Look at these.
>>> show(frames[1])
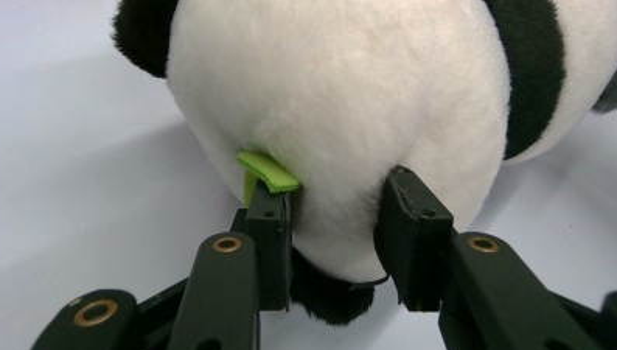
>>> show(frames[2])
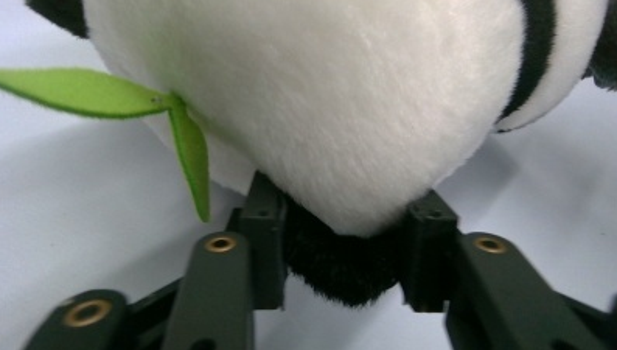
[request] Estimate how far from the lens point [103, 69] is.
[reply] I'd estimate 16.7 centimeters.
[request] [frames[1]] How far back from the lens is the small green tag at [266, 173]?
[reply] The depth is 8.8 centimeters.
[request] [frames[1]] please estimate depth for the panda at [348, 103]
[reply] 9.4 centimeters or so.
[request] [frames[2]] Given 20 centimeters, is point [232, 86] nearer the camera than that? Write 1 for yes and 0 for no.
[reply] 1
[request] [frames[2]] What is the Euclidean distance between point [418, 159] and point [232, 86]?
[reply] They're about 5.2 centimeters apart.
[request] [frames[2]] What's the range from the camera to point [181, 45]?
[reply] Around 7.7 centimeters.
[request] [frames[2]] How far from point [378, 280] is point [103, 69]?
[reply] Roughly 16.7 centimeters in a straight line.
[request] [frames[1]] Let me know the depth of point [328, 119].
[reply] About 9.6 centimeters from the camera.
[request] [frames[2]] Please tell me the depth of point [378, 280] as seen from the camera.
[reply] 8.5 centimeters from the camera.
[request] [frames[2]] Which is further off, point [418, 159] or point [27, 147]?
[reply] My answer is point [27, 147].
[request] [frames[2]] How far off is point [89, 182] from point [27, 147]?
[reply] Estimated: 2.9 centimeters.
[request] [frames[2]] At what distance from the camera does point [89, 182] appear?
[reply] About 13.2 centimeters from the camera.
